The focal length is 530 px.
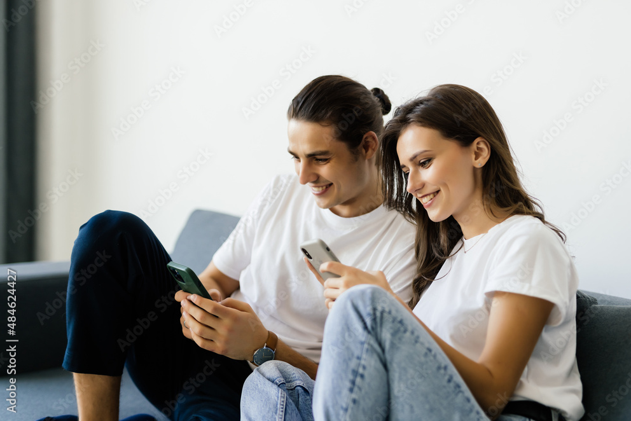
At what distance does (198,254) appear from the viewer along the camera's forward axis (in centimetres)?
189

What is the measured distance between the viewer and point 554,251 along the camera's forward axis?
937mm

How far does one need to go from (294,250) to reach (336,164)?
10.4 inches

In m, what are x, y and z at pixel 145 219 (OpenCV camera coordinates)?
(-0.91, 0.05, 2.82)

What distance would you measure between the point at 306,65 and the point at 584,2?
965mm

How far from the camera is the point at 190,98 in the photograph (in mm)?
2490

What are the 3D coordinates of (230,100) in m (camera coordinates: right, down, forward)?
(-0.37, -0.48, 2.27)

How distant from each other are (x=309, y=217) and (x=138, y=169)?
169cm

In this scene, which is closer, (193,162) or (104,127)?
(193,162)

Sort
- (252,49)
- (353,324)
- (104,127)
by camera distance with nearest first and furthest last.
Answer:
(353,324), (252,49), (104,127)

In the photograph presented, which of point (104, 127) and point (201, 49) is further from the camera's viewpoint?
point (104, 127)

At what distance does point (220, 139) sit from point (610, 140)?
1.58m

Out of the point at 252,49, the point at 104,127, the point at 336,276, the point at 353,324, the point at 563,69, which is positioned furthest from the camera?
the point at 104,127

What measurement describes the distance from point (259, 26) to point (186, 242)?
3.00ft

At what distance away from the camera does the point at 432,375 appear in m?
0.78

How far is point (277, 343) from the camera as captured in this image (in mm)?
1224

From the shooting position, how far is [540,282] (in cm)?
89

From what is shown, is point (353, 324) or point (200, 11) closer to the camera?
point (353, 324)

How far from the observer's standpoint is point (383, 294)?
82cm

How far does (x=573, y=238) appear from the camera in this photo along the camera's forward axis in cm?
129

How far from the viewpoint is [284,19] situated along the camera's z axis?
6.61 ft

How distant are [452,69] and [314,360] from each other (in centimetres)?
88

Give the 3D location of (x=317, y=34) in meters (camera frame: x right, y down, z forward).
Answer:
(0.01, -0.63, 1.89)
